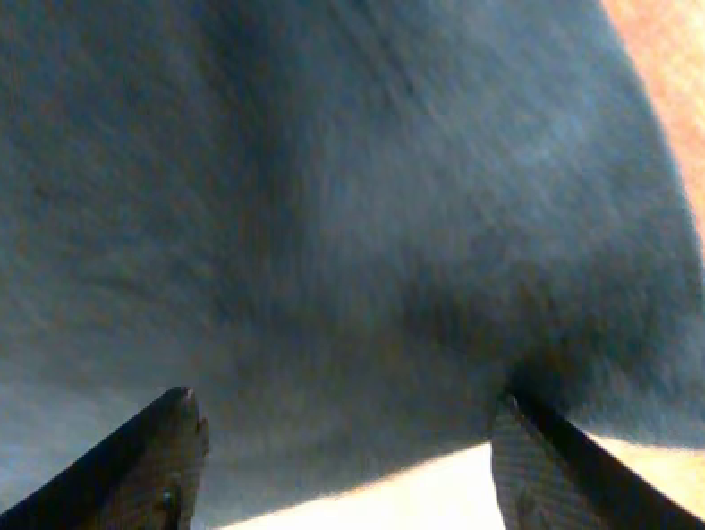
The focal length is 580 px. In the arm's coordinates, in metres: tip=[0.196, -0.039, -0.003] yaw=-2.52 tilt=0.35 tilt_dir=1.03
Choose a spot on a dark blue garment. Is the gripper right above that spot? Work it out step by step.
Dark blue garment: pixel (222, 144)
Going straight down, the gripper lands at: (366, 370)
Offset right in the image ~ -0.024 m
Offset up in the image ~ 0.040 m
Image right, in the arm's axes = (cos(yaw), sin(yaw)) = (cos(-2.52), sin(-2.52)) = (-0.813, -0.582)
Image up, in the arm's axes = (-sin(yaw), cos(yaw)) = (0.582, -0.813)
Move = offset right * image right + offset up * image up = -0.024 * (-0.813, -0.582) + 0.040 * (0.582, -0.813) = (0.043, -0.019) m
Goal = tip + move = (0.196, -0.039) + (0.043, -0.019) = (0.239, -0.058) m
Distance to move = sqrt(0.043**2 + (-0.019)**2) = 0.047 m
Lined up (within 0.02 m)? 0.047 >= 0.02, so no
